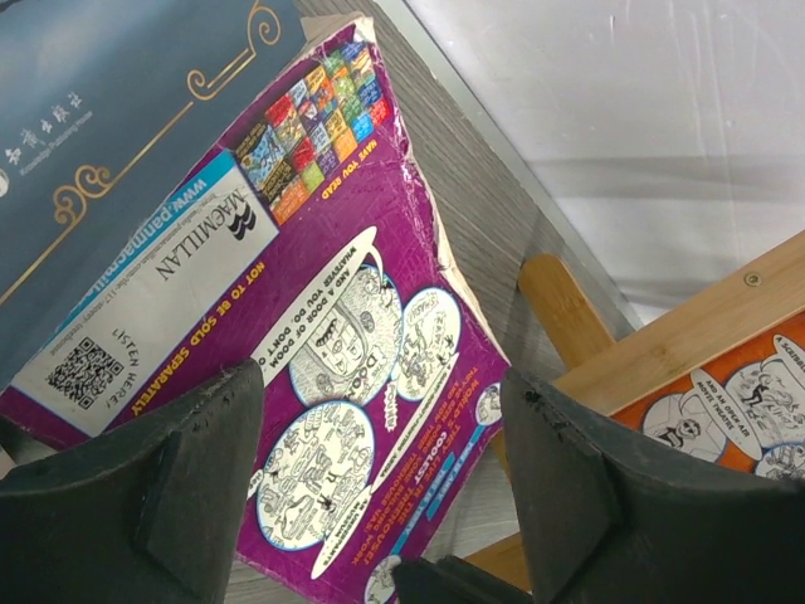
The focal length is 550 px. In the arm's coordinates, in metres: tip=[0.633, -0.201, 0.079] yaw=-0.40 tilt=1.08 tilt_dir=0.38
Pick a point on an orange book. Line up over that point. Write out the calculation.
Orange book: pixel (789, 409)
Where the gripper would land: (312, 355)
Error right in the picture: about 0.198 m
Error up in the picture: about -0.053 m
Picture right, in the arm's axes = (cos(yaw), sin(yaw)) = (cos(-0.40), sin(-0.40)) = (0.921, -0.389)
Picture up, in the arm's axes = (-sin(yaw), cos(yaw)) = (0.389, 0.921)
Move = error right * picture right + error up * picture up = 0.198 * (0.921, -0.389) + (-0.053) * (0.389, 0.921) = (0.162, -0.126) m
New position = tip + move = (0.633, -0.201) + (0.162, -0.126) = (0.795, -0.327) m
Distance to move = sqrt(0.162^2 + (-0.126)^2) = 0.205 m
Lined up before the move (within 0.02 m)? 0.205 >= 0.02, so no
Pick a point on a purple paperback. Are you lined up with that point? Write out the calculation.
Purple paperback: pixel (286, 269)
Where the gripper would land: (312, 355)
Error right in the picture: about -0.011 m
Error up in the picture: about 0.028 m
Picture right, in the arm's axes = (cos(yaw), sin(yaw)) = (cos(-0.40), sin(-0.40)) = (0.921, -0.389)
Picture up, in the arm's axes = (-sin(yaw), cos(yaw)) = (0.389, 0.921)
Move = error right * picture right + error up * picture up = -0.011 * (0.921, -0.389) + 0.028 * (0.389, 0.921) = (0.001, 0.030) m
New position = tip + move = (0.633, -0.201) + (0.001, 0.030) = (0.634, -0.171) m
Distance to move = sqrt(0.001^2 + 0.030^2) = 0.030 m
Lined up (within 0.02 m)? 0.030 >= 0.02, so no
